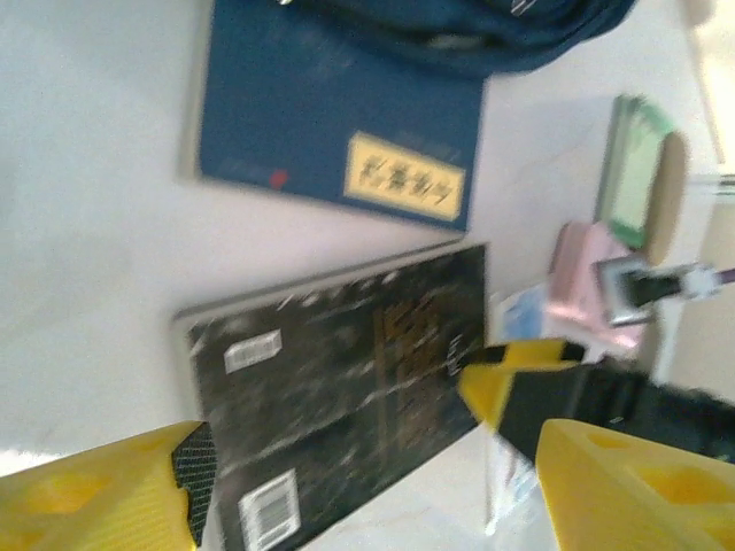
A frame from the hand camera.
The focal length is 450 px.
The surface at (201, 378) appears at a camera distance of 7.6in.
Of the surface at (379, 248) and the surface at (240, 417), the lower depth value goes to the surface at (240, 417).
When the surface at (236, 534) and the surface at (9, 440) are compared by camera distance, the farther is the surface at (236, 534).
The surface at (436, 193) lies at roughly 10.9in from the camera.
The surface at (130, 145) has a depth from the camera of 6.8in.
